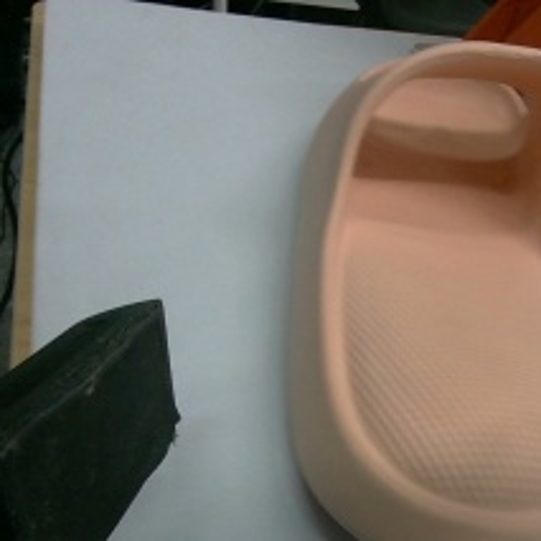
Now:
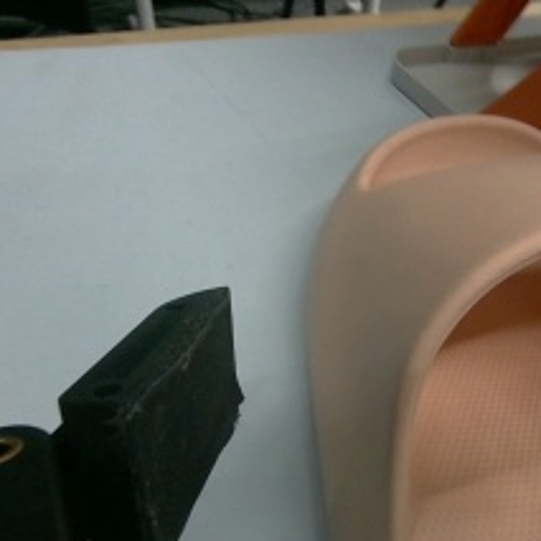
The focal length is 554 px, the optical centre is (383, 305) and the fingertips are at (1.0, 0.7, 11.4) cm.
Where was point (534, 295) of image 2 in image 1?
[469, 170]
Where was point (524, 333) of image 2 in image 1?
[454, 190]
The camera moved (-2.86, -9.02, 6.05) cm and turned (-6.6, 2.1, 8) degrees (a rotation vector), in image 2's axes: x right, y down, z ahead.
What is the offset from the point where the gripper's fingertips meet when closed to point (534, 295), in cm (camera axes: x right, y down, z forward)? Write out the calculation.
Match in image 1: (469, 170)
Lens distortion: small
Without the rotation = (469, 170) rotated by (6.6, -2.1, -8) degrees = (426, 91)
Disparity in y = 91 - 295 = -204 px
Pixels from centre = 91 - 305 = -214 px
Depth = (focal length * move down - pixels from centre * move ahead) / disparity = (554 * (-9.02) - (-214) * 6.05) / (-204) = (-4997.08 - (-1294.7)) / (-204) = -3702.38 / (-204) = 18.1 cm
Right of the camera = (x - centre x) * depth / focal length = (534 - 383) * 18.1 / 554 = 4.9 cm
Down from the camera = (y - centre y) * depth / focal length = (295 - 305) * 18.1 / 554 = -0.3 cm
Offset = (right, down, depth) - fingertips = (4.9, -0.3, 18.1) - (1.0, 0.7, 11.4) = (3.9, -1.0, 6.7) cm
Between the fingers? no
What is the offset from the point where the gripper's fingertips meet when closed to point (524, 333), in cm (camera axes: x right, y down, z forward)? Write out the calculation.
Match in image 1: (454, 190)
Lens distortion: small
Without the rotation = (454, 190) rotated by (6.6, -2.1, -8) degrees = (414, 115)
Disparity in y = 115 - 333 = -218 px
Pixels from centre = 115 - 305 = -190 px
Depth = (focal length * move down - pixels from centre * move ahead) / disparity = (554 * (-9.02) - (-190) * 6.05) / (-218) = (-4997.08 - (-1149.5)) / (-218) = -3847.58 / (-218) = 17.6 cm
Right of the camera = (x - centre x) * depth / focal length = (524 - 383) * 17.6 / 554 = 4.5 cm
Down from the camera = (y - centre y) * depth / focal length = (333 - 305) * 17.6 / 554 = 0.9 cm
Offset = (right, down, depth) - fingertips = (4.5, 0.9, 17.6) - (1.0, 0.7, 11.4) = (3.5, 0.2, 6.2) cm
Between the fingers? no
